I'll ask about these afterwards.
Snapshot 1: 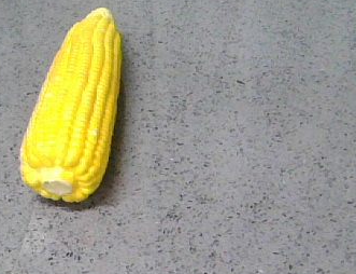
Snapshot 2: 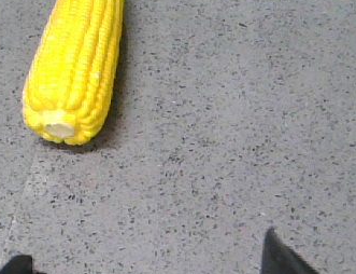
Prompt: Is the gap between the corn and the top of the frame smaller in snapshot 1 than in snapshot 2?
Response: No

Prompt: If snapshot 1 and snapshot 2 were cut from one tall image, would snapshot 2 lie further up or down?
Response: Down

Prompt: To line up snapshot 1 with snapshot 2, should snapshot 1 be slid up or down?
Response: Up

